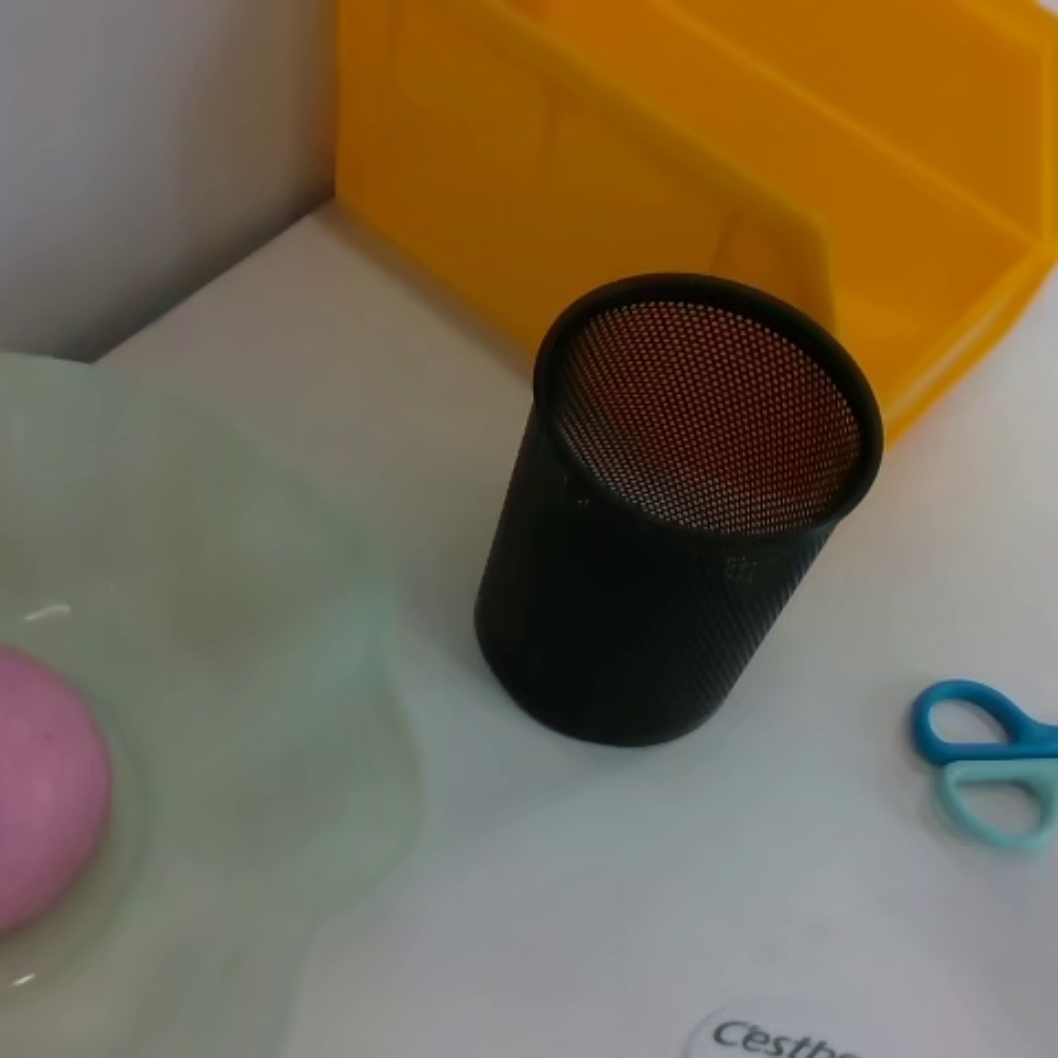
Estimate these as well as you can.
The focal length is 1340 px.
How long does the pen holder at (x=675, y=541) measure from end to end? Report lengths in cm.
Approx. 12.7 cm
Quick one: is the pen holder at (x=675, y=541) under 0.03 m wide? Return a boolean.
False
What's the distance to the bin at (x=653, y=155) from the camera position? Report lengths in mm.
Approx. 353 mm
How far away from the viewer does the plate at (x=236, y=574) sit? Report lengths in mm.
Approx. 352 mm
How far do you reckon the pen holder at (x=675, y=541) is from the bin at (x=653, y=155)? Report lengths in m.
Approx. 0.118 m
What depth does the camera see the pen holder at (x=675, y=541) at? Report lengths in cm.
Approx. 29.3 cm
